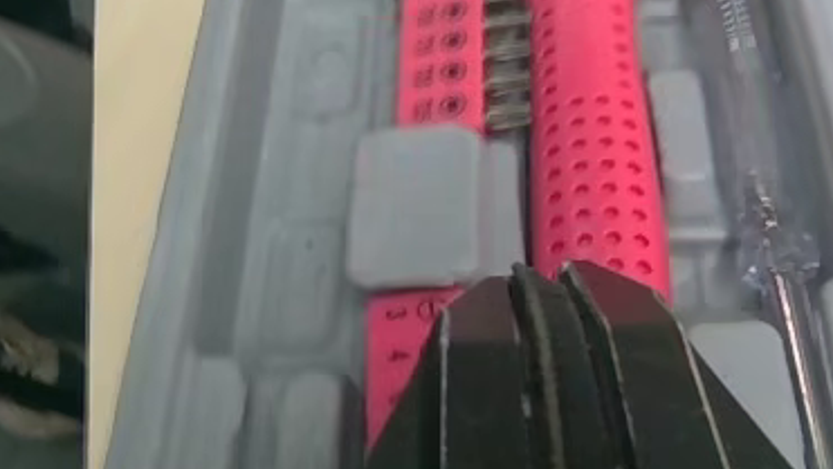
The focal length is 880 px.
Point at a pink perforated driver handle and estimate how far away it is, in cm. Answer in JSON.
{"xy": [596, 205], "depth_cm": 14.1}
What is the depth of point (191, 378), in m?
0.14
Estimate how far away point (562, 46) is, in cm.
16.3
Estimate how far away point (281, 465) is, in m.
0.13
